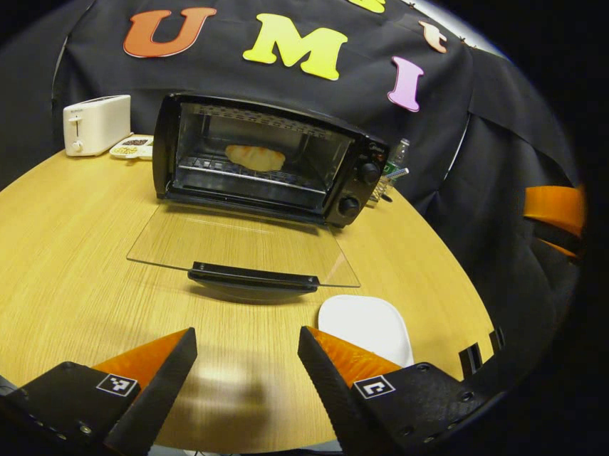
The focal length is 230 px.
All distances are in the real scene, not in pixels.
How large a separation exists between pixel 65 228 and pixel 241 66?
0.680 m

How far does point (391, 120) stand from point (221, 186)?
732 mm

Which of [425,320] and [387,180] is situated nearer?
[425,320]

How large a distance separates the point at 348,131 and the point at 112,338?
1.277 feet

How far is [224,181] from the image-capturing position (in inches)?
13.21

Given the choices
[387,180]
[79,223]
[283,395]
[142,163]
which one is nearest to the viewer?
[283,395]

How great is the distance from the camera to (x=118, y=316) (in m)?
0.149

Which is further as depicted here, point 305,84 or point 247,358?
point 305,84

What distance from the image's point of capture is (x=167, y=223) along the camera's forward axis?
280mm

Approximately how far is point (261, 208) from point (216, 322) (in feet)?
0.665

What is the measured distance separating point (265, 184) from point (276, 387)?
1.047ft

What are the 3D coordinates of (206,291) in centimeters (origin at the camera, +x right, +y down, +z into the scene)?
(-10.3, 7.8, 22.0)

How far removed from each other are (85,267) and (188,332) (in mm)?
185

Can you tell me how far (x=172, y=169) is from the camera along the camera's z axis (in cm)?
28.0

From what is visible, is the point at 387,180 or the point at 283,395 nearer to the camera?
the point at 283,395

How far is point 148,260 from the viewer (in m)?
0.219

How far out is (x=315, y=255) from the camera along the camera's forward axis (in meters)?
0.331

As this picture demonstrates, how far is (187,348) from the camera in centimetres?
10.7

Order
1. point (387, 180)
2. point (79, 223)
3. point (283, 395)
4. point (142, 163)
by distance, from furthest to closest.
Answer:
point (387, 180), point (142, 163), point (79, 223), point (283, 395)

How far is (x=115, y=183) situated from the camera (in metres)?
0.303

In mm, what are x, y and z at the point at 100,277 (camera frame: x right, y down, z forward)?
(-220, 61, 169)

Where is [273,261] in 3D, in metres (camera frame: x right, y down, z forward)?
(-0.039, 0.050, 0.293)

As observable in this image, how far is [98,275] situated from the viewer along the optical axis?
170mm
